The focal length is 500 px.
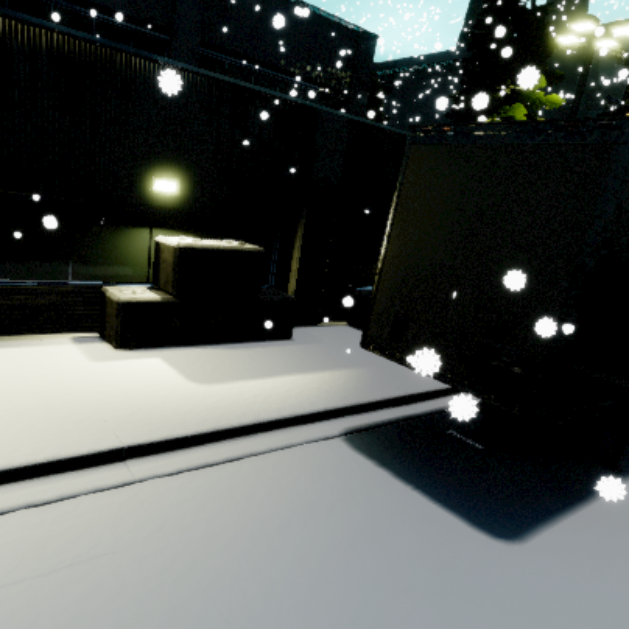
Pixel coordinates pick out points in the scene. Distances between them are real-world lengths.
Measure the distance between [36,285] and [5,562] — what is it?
5.95 metres

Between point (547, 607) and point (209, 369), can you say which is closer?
point (547, 607)

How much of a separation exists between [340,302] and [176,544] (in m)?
9.65

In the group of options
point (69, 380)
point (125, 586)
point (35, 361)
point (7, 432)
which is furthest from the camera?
point (35, 361)

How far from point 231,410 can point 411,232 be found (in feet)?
11.1

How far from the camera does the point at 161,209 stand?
9.81 m

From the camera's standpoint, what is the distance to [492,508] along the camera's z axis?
5932mm

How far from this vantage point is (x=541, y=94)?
64.7ft

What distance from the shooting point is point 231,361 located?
9.01 m

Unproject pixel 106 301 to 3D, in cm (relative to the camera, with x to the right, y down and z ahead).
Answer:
(-376, -19, 885)

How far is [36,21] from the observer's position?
7673mm

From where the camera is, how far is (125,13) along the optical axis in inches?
625

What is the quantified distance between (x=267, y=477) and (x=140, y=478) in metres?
1.45

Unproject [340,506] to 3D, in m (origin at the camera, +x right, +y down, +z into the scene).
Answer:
(0.28, 2.18, 5.43)

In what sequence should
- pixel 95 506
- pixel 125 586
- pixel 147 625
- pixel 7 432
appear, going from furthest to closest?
pixel 7 432, pixel 95 506, pixel 125 586, pixel 147 625

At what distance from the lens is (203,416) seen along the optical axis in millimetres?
6571

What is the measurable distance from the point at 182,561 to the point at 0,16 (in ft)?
26.7

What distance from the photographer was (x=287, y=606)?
389 cm

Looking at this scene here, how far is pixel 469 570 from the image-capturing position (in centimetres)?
472

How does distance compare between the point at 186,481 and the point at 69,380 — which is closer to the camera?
the point at 186,481

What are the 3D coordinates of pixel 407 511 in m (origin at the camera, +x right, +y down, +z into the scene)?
(1.05, 2.28, 5.57)

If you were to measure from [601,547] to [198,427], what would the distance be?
486 cm

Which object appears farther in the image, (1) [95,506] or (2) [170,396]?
(2) [170,396]
